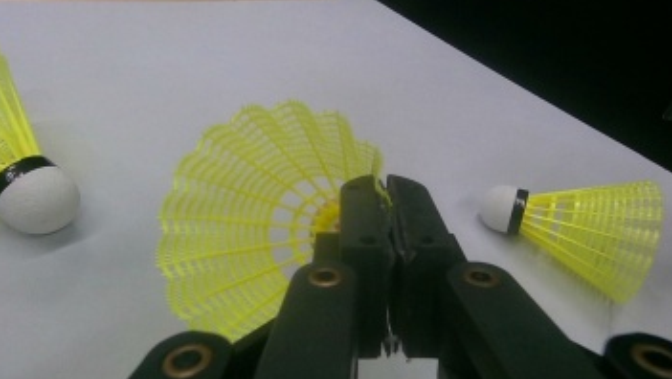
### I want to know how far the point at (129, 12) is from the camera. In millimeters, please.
Around 328 millimeters.

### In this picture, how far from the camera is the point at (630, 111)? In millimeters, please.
Around 636 millimeters.

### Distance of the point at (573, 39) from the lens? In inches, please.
Around 25.9 inches.

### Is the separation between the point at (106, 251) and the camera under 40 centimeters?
Yes.

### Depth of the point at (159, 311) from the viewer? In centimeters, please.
Around 15.5 centimeters.

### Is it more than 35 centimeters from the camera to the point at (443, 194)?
No.

